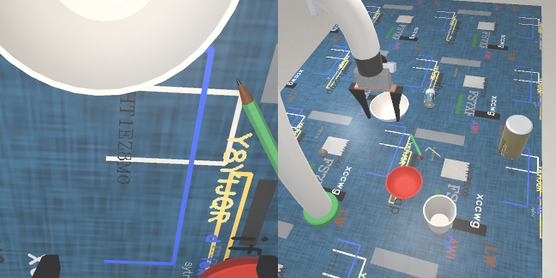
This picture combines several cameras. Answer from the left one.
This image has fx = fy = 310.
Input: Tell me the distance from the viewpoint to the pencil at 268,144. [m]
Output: 0.205 m
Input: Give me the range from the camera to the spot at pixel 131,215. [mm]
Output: 241 mm
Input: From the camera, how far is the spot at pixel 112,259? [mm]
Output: 264 mm
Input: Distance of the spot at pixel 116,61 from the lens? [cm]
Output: 16.0 cm
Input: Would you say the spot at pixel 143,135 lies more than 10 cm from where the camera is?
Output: yep
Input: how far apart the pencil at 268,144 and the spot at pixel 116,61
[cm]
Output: 11.6 cm
